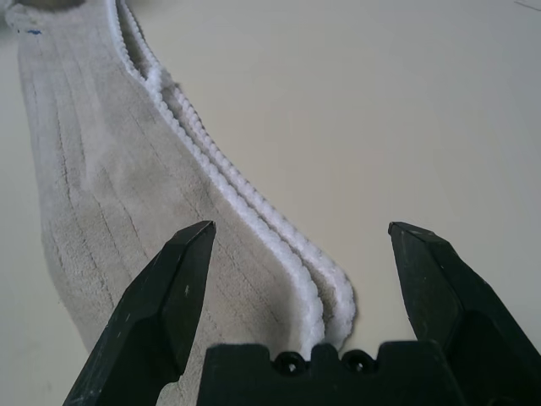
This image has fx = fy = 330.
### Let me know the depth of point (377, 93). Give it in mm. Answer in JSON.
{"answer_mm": 254}

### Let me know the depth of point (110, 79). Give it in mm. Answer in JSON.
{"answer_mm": 274}

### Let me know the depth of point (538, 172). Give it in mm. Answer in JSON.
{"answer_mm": 203}

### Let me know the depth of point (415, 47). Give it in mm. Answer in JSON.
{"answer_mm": 286}

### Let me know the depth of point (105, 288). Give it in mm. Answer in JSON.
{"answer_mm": 179}

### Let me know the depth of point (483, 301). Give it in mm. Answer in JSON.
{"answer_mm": 75}

